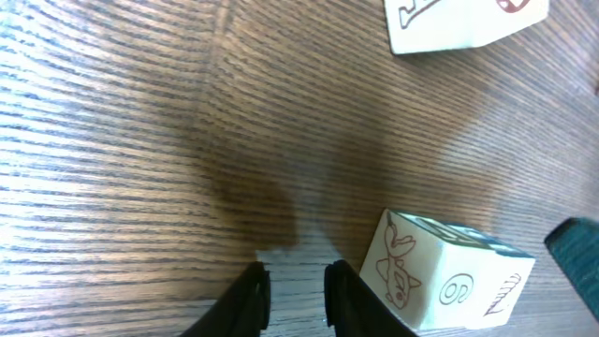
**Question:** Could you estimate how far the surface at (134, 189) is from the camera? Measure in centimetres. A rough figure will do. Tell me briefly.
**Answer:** Maybe 7 centimetres.

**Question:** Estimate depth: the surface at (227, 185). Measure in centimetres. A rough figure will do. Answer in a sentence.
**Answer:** I'd estimate 9 centimetres.

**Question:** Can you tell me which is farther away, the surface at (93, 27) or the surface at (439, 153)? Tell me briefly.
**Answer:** Looks like the surface at (439, 153).

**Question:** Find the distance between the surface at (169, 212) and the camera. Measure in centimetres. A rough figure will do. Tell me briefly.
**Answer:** 8 centimetres or so.

